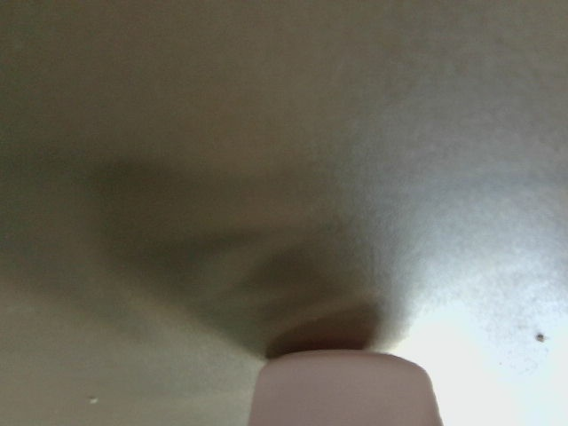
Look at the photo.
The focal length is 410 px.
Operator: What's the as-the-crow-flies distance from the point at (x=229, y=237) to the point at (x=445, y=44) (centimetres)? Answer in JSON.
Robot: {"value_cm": 5.3}
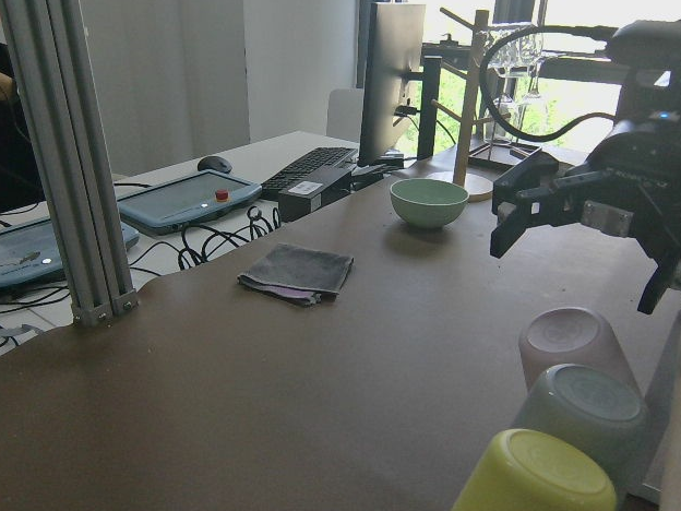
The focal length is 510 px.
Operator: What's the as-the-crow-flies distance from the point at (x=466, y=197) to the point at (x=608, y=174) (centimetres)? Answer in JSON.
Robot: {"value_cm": 52.4}
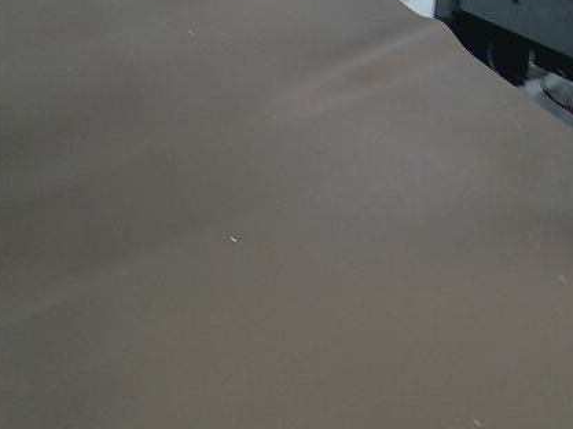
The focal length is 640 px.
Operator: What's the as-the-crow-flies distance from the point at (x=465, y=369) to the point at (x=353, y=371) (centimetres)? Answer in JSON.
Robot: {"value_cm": 6.8}
